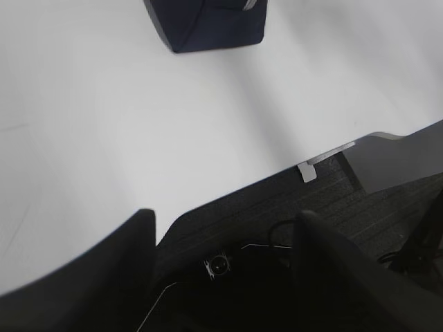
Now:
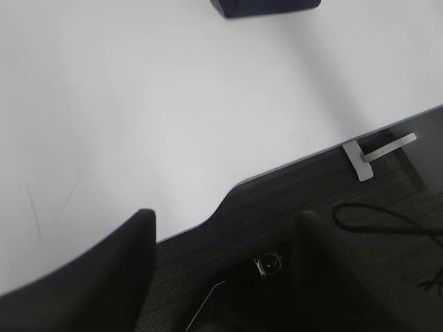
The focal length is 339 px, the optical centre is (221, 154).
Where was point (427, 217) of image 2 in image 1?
[362, 215]
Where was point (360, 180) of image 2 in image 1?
[305, 181]
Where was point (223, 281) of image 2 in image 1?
[175, 282]
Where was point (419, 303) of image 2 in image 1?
on the gripper
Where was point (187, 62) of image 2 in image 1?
[136, 97]
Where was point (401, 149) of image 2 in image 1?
[341, 152]
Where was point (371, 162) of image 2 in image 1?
[315, 164]
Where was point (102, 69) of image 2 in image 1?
[49, 104]
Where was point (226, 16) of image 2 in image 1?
[174, 52]
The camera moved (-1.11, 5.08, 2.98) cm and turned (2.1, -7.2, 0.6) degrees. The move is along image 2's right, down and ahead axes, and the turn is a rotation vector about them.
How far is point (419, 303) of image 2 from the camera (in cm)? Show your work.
Same point in image 1: it moves with the camera, so can't triangulate
Depth ~ 6.7 cm
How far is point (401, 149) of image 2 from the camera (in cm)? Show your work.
Same point in image 1: (341, 152)
Lens distortion: small
Without the rotation = (341, 152) rotated by (-2.1, 7.2, -0.6) degrees = (392, 163)
Disparity in y = 163 - 149 = 14 px
Pixels from centre = 163 - 154 = 9 px
Depth = (focal length * move down - pixels from centre * move ahead) / disparity = (339 * 5.08 - 9 * 2.98) / 14 = (1722.12 - 26.82) / 14 = 1695.3 / 14 = 121.1 cm
